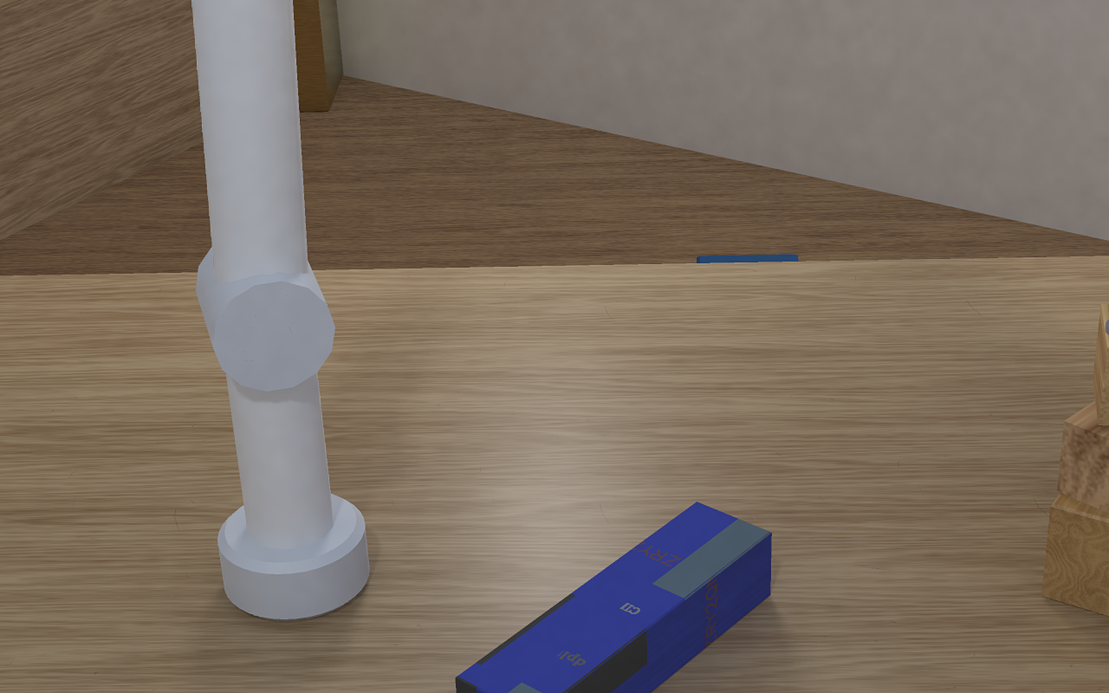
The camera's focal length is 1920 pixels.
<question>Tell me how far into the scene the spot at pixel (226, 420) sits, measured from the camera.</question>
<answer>112.5 cm</answer>
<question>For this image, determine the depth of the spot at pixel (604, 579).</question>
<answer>90.3 cm</answer>
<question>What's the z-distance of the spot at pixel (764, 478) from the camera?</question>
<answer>104.7 cm</answer>
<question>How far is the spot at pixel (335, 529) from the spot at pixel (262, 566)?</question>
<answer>4.3 cm</answer>
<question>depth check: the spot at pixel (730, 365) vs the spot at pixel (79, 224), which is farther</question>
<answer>the spot at pixel (79, 224)</answer>
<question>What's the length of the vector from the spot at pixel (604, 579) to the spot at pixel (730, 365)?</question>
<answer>28.8 cm</answer>
